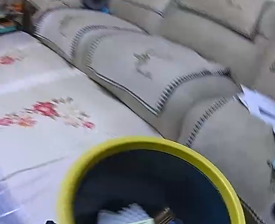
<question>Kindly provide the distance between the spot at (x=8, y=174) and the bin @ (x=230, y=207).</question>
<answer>76.4 cm</answer>
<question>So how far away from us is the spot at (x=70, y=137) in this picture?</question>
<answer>98.8 cm</answer>
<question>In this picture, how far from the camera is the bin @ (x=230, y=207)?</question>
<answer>28.6 cm</answer>
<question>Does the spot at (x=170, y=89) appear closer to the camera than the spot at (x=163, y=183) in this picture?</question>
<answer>No</answer>
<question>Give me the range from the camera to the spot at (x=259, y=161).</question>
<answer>74.7 cm</answer>
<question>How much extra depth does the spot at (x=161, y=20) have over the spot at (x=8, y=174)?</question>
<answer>86.9 cm</answer>
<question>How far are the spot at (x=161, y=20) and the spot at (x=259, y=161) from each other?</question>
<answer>121.7 cm</answer>
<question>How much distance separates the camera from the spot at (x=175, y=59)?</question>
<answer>115.9 cm</answer>
